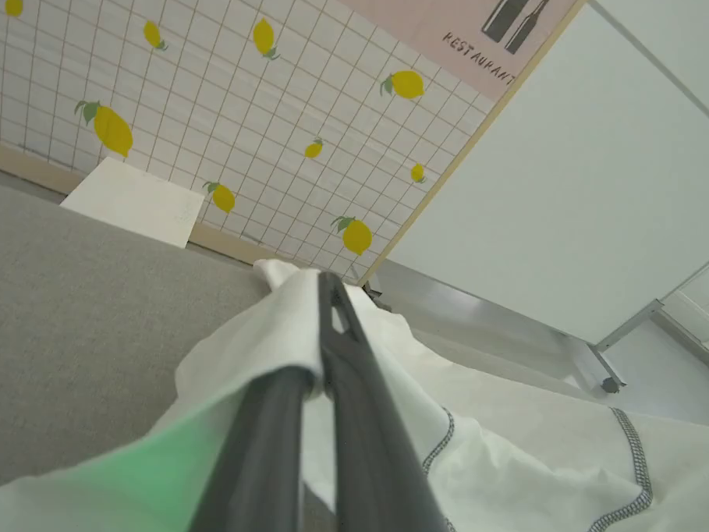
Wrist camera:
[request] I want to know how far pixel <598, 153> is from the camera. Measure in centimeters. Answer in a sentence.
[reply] The depth of pixel <598, 153> is 116.2 cm.
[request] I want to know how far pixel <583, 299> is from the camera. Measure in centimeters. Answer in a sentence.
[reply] The depth of pixel <583, 299> is 154.4 cm.
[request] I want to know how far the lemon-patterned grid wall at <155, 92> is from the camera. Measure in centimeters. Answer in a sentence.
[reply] The depth of the lemon-patterned grid wall at <155, 92> is 69.5 cm.
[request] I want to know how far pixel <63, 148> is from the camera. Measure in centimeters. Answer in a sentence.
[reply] The depth of pixel <63, 148> is 72.7 cm.
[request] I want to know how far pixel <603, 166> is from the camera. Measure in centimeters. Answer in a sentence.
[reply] The depth of pixel <603, 166> is 119.0 cm.
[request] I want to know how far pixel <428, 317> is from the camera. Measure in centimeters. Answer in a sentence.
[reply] The depth of pixel <428, 317> is 137.8 cm.
